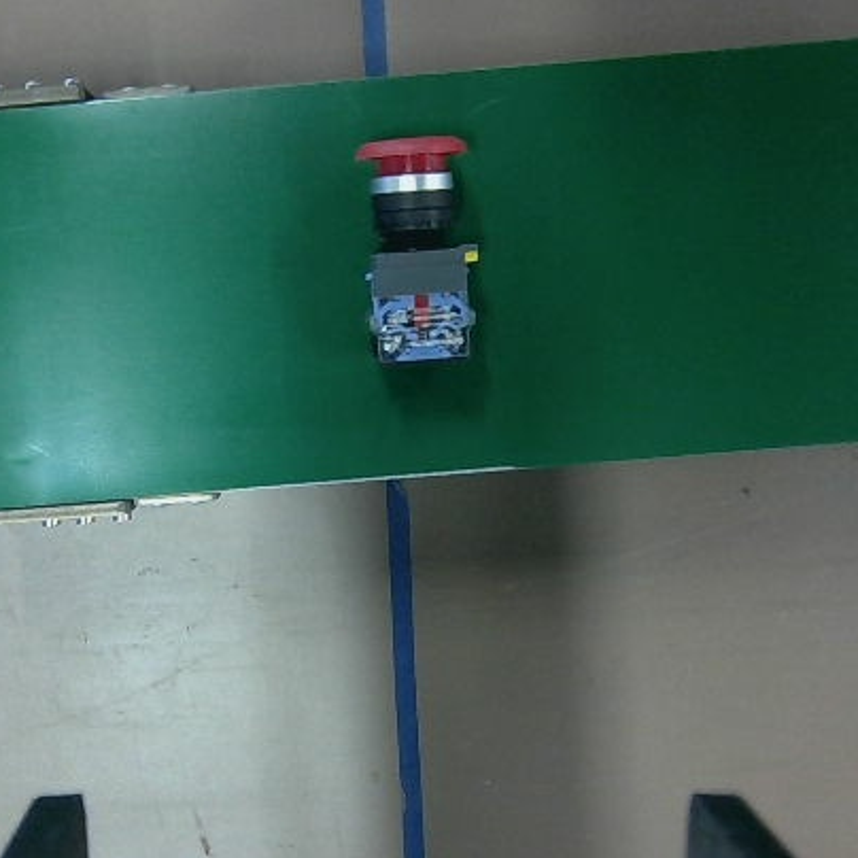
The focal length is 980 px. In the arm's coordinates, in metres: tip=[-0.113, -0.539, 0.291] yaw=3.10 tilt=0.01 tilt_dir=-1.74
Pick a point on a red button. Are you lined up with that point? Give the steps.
Red button: pixel (419, 245)
Spot straight below the gripper: (350, 518)
Gap right in the image ≈ 0.025 m
Gap up in the image ≈ 0.116 m
Image right, in the arm's axes = (cos(yaw), sin(yaw)) = (cos(3.10), sin(3.10)) = (-0.999, 0.042)
Image up, in the arm's axes = (-sin(yaw), cos(yaw)) = (-0.042, -0.999)
Move = gap right × image right + gap up × image up = 0.025 × (-0.999, 0.042) + 0.116 × (-0.042, -0.999) = (-0.030, -0.115) m
Goal = tip + move = (-0.113, -0.539) + (-0.030, -0.115) = (-0.143, -0.654) m
Distance to move = √((-0.030)² + (-0.115)²) = 0.119 m
Lined up (within 0.02 m)? 0.119 ≥ 0.02, so no
